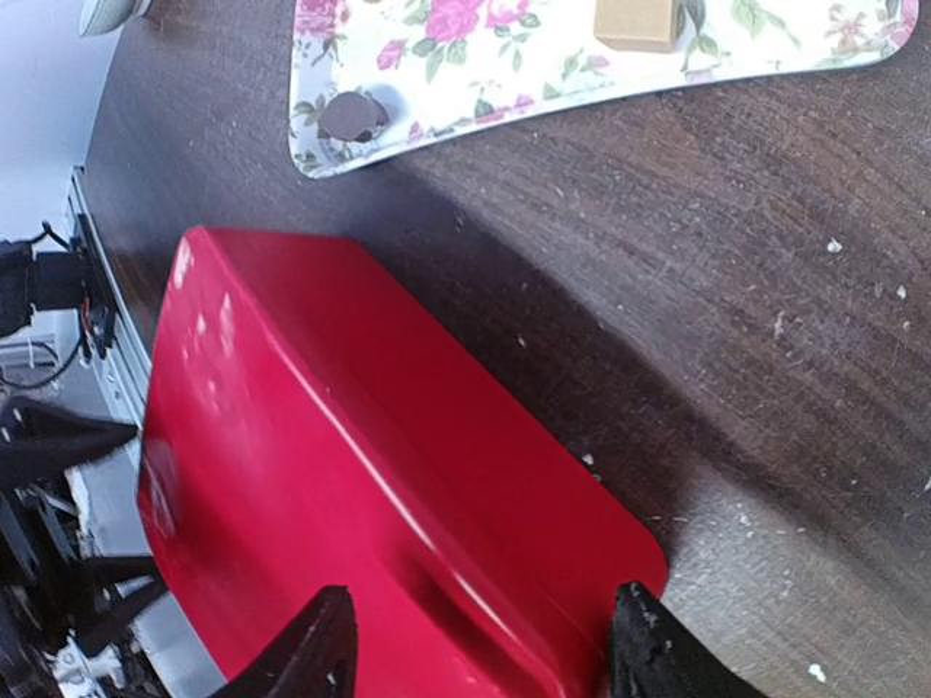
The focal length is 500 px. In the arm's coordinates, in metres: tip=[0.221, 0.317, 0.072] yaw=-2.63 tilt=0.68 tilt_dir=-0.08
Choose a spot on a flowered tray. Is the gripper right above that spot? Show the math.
Flowered tray: at (454, 69)
Going straight down, the gripper lands at: (480, 610)
Offset right in the image ≈ -0.040 m
Offset up in the image ≈ 0.145 m
Image right, in the arm's axes = (cos(yaw), sin(yaw)) = (cos(-2.63), sin(-2.63)) = (-0.872, -0.490)
Image up, in the arm's axes = (-sin(yaw), cos(yaw)) = (0.490, -0.872)
Move = offset right × image right + offset up × image up = -0.040 × (-0.872, -0.490) + 0.145 × (0.490, -0.872) = (0.106, -0.107) m
Goal = tip + move = (0.221, 0.317) + (0.106, -0.107) = (0.327, 0.210) m
Length of the move = √(0.106² + (-0.107)²) = 0.151 m
Lined up (within 0.02 m)? 0.151 ≥ 0.02, so no
